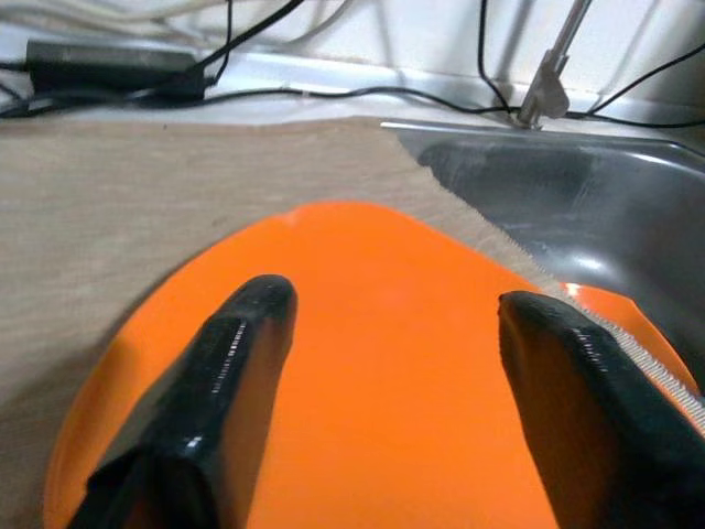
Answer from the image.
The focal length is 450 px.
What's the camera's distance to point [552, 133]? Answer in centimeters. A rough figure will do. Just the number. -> 55
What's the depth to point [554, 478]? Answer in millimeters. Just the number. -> 76
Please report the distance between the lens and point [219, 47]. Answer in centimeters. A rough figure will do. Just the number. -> 39
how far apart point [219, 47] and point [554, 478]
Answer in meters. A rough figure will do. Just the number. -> 0.42
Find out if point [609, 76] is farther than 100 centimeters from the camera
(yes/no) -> No
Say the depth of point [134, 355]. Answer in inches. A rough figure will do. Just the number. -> 7
